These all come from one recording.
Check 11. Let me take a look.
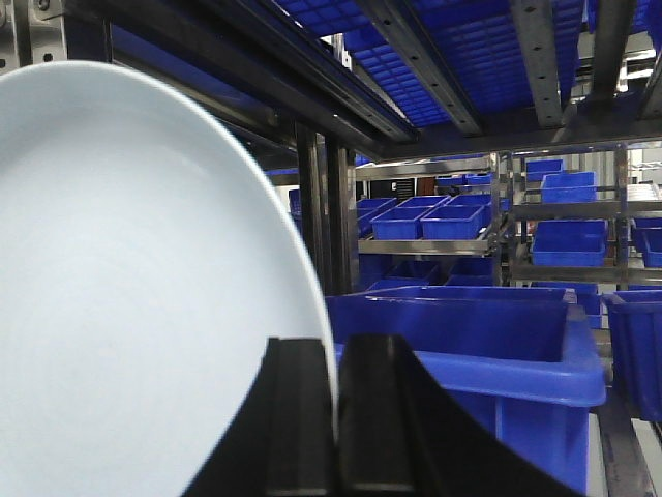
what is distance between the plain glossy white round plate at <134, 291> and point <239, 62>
517 millimeters

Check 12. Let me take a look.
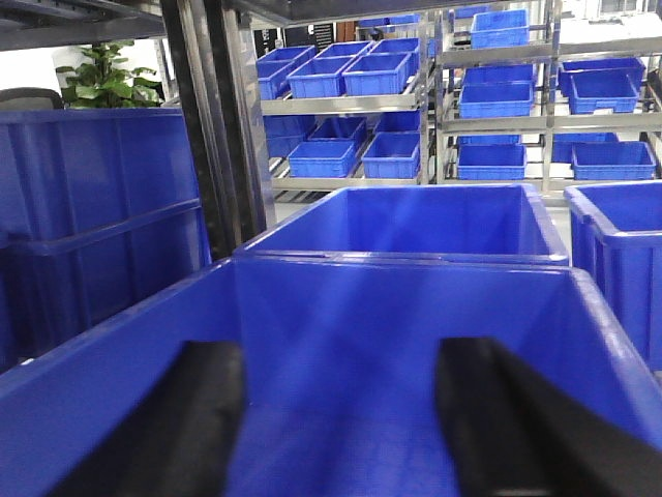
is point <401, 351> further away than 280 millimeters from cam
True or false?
true

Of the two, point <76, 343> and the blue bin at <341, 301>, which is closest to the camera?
point <76, 343>

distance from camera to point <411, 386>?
500 millimeters

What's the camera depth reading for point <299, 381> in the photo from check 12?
533 millimeters

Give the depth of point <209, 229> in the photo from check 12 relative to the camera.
818 millimeters

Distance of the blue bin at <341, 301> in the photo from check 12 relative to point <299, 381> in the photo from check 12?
101 millimeters

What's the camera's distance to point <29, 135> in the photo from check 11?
170 millimeters

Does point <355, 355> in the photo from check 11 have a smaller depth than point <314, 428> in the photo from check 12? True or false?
true

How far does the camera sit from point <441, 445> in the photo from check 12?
501 millimeters

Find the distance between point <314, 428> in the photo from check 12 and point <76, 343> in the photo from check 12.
247 millimeters

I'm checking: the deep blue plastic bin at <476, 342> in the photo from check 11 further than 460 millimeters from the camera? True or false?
true

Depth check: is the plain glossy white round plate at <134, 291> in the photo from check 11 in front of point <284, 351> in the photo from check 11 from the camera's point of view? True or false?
false

